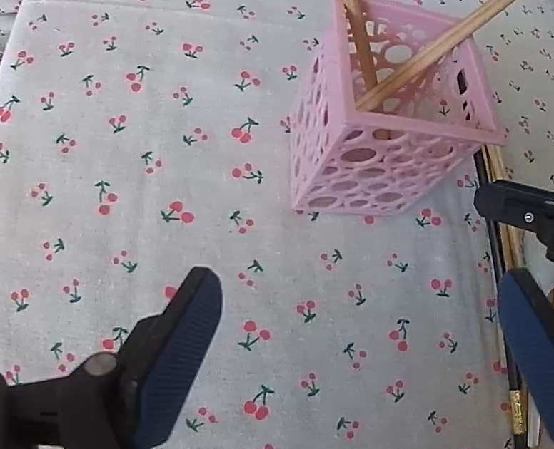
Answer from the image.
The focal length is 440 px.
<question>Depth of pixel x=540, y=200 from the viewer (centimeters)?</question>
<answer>18.4</answer>
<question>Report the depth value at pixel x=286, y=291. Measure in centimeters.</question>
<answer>23.0</answer>
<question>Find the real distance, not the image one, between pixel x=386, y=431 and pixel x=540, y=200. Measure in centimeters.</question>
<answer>14.5</answer>
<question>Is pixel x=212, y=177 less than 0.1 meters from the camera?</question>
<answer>no</answer>
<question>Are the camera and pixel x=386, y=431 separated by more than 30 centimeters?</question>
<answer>no</answer>
